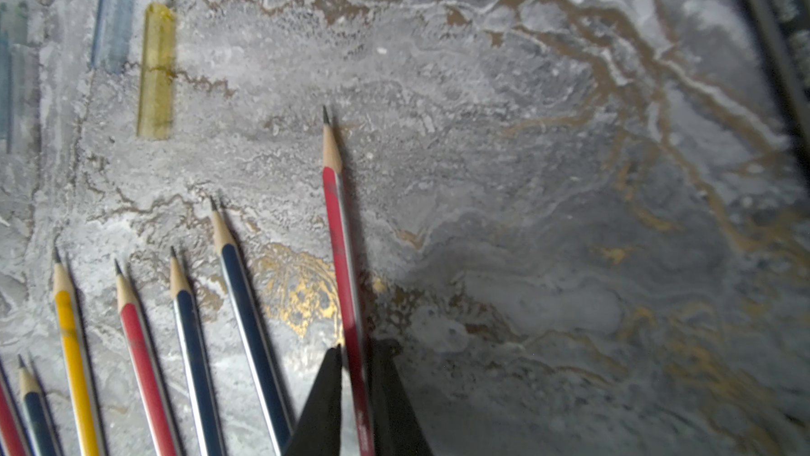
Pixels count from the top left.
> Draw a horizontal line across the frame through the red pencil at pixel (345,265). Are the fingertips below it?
yes
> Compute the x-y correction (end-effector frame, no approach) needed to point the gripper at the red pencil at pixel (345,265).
6 millimeters to the left / 24 millimeters up
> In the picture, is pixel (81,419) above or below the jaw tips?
below
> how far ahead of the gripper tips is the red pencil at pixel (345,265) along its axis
16 millimeters
